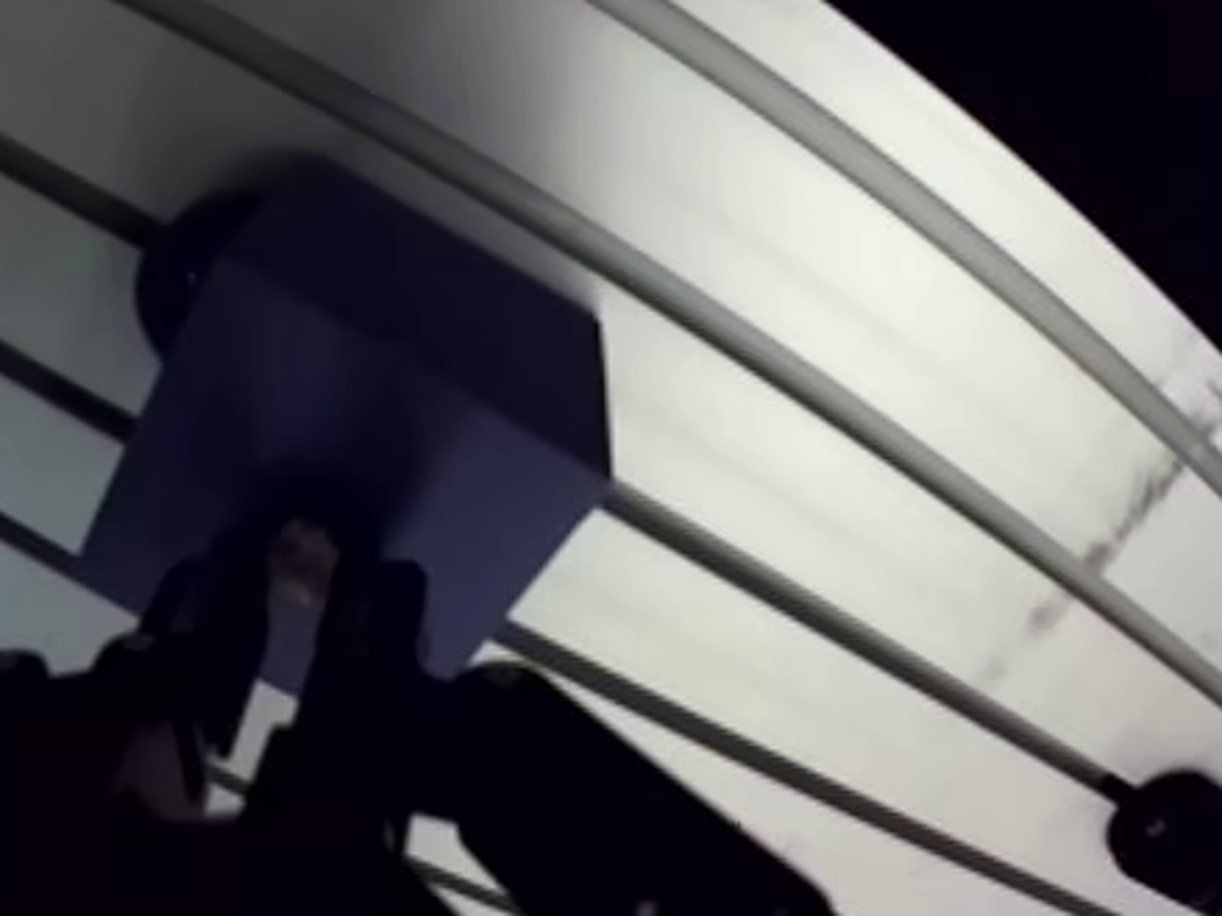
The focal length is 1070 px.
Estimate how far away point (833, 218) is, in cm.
22.4
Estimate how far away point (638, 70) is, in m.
0.212
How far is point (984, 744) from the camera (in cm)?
29.7
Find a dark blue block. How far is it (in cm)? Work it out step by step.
Location: (377, 382)
Edge pixels: (168, 360), (566, 534)
Span in the image = √((566 − 168)² + (534 − 360)²) = 434 px
Physical span ≈ 7.2 cm
Depth = focal length × physical span ÷ span in the image = 1070 × 7.2 ÷ 434 = 17.8 cm
